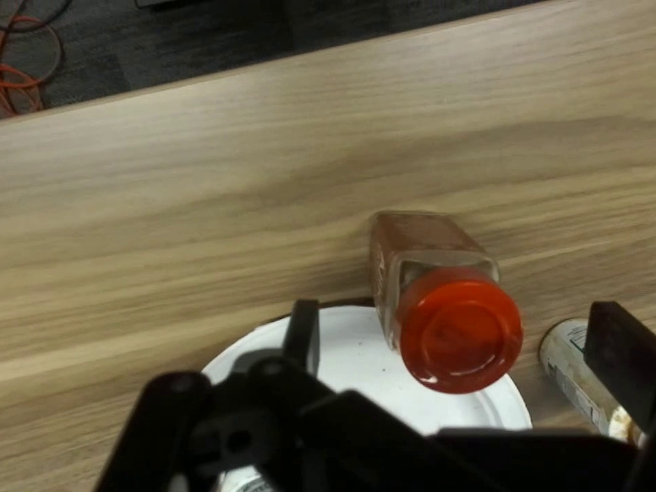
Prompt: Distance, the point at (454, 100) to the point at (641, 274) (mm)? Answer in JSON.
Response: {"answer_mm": 150}

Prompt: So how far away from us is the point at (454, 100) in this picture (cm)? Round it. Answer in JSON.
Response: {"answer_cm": 25}

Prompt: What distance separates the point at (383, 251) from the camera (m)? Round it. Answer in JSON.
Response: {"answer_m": 0.22}

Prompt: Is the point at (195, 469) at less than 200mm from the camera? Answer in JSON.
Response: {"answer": true}

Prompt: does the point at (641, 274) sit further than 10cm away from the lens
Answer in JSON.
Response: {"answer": true}

